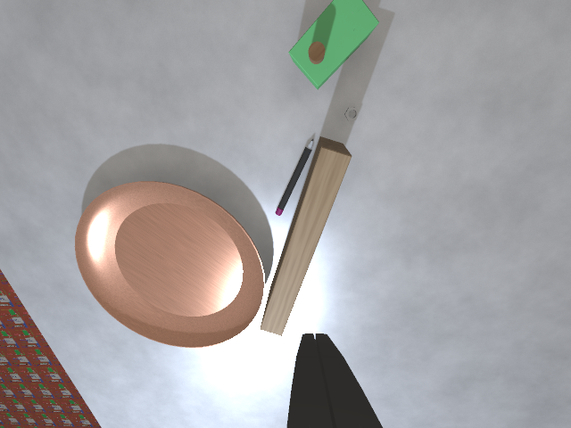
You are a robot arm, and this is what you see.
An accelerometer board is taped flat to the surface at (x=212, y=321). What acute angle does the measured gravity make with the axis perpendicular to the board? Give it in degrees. 23
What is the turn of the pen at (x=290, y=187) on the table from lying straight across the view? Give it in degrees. 66
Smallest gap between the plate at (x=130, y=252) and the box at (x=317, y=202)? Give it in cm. 0.5
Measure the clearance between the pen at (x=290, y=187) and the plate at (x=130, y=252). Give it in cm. 4.1
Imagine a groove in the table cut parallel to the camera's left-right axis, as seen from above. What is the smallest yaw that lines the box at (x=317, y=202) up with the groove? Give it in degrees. 74
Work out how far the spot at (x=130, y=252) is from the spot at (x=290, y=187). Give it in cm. 24.8
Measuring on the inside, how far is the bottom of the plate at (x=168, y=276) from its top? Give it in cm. 2.6
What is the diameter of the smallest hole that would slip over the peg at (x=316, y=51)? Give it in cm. 1.3
